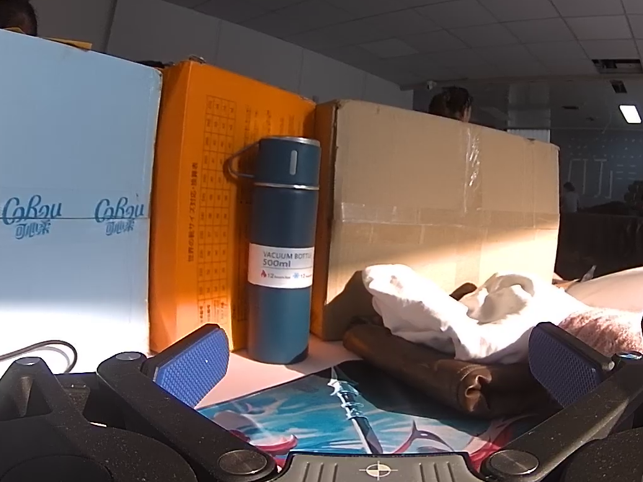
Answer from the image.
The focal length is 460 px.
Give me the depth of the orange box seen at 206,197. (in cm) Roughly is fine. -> 42 centimetres from the camera.
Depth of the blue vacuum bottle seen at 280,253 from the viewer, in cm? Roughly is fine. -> Close to 43 centimetres.
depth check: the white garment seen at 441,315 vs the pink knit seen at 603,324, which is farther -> That's the white garment.
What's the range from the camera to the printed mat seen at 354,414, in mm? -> Close to 332 millimetres.
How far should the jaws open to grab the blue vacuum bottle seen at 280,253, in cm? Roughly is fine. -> Probably around 6 centimetres.
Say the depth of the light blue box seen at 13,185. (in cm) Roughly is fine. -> 26 centimetres.
